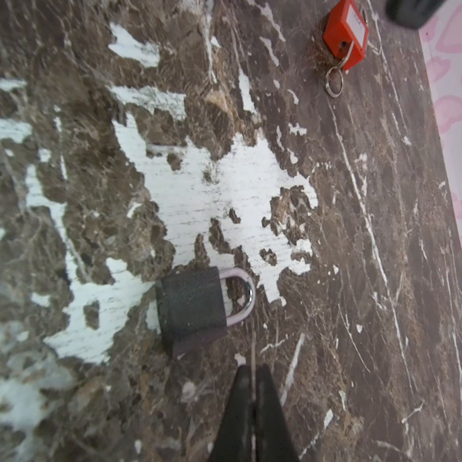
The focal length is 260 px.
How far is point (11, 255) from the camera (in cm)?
8.8
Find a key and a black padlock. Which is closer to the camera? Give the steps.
Key: pixel (347, 51), depth ≈ 23.4 cm
Black padlock: pixel (193, 310), depth ≈ 11.3 cm
Compare the depths: 11.3 < 23.4
Closer: black padlock
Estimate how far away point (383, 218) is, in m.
0.267
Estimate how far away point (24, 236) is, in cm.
9.1
